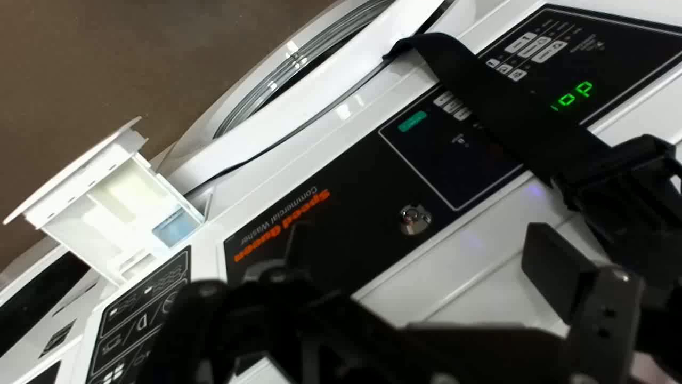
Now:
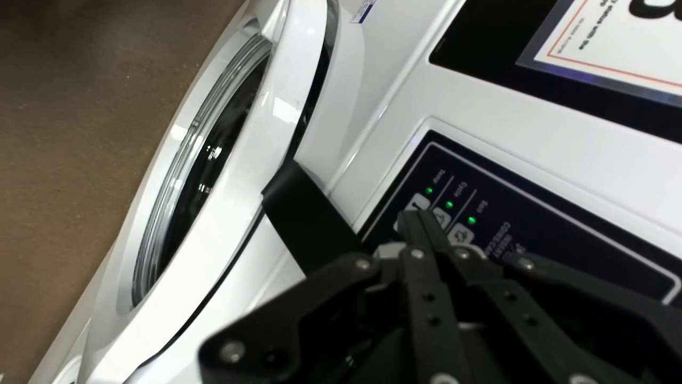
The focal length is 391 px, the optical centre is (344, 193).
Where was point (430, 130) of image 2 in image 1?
[546, 4]
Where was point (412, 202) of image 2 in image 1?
[523, 37]
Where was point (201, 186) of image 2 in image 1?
hidden
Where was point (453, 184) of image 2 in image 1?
[557, 25]
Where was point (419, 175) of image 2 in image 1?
[531, 24]
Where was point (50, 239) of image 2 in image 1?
[117, 122]
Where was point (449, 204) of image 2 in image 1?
[552, 33]
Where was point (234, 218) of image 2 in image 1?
[356, 67]
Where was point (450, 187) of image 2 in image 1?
[554, 26]
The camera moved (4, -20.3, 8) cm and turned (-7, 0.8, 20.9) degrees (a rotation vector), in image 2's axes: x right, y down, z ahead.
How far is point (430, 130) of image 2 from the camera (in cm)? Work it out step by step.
In image 1: (546, 4)
Lens distortion: small
With the camera's turn undone = (546, 4) rotated by (7, -0.8, -20.9) degrees = (460, -122)
Disparity in y = -122 - 130 = -252 px
Pixels from centre = -122 - 193 = -315 px
Depth = (focal length * move down - pixels from centre * move ahead) / disparity = (391 * (-20.3) - (-315) * 8) / (-252) = (-7937.3 - (-2520)) / (-252) = -5417.3 / (-252) = 21.5 cm
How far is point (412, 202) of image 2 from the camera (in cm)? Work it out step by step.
In image 1: (523, 37)
Lens distortion: small
With the camera's turn undone = (523, 37) rotated by (7, -0.8, -20.9) degrees = (448, -77)
Disparity in y = -77 - 202 = -279 px
Pixels from centre = -77 - 193 = -270 px
Depth = (focal length * move down - pixels from centre * move ahead) / disparity = (391 * (-20.3) - (-270) * 8) / (-279) = (-7937.3 - (-2160)) / (-279) = -5777.3 / (-279) = 20.7 cm
